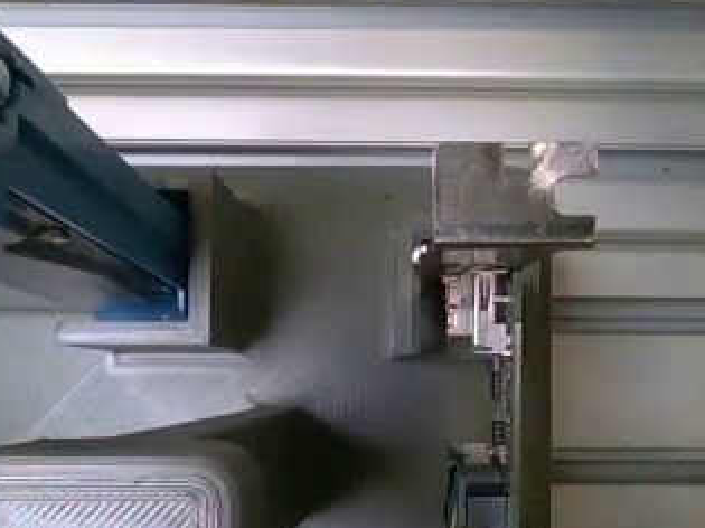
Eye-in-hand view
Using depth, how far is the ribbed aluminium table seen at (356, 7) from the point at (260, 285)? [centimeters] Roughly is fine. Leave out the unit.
8

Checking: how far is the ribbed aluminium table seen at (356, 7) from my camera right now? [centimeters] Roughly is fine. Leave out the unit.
24

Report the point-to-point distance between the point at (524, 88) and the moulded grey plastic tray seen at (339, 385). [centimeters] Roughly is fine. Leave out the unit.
9

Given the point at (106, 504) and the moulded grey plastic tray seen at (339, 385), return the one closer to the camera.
point at (106, 504)

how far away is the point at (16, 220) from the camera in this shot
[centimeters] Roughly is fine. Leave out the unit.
13

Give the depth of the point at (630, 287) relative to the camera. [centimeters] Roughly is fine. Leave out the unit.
23

